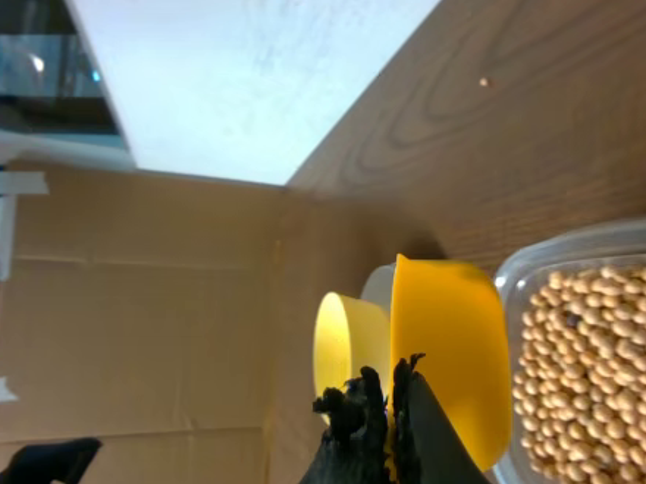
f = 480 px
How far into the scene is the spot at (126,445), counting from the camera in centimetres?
Maybe 110.8 cm.
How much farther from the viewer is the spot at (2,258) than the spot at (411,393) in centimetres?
Just about 101.6 cm.
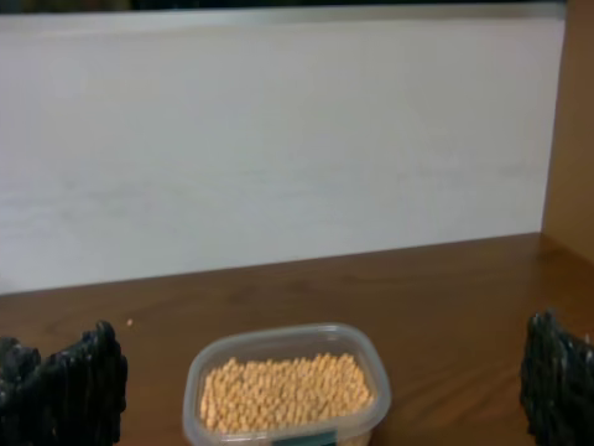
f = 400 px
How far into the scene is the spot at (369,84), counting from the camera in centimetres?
Maybe 59.8 cm.
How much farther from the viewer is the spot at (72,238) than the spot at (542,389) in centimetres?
Just about 52.4 cm.
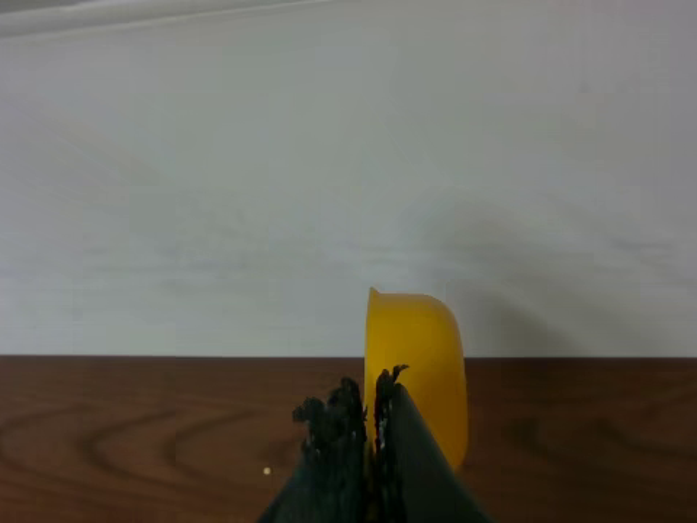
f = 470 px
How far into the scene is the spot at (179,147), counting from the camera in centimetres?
Maybe 35.5 cm.
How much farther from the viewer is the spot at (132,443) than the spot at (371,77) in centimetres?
Just about 16.5 cm.
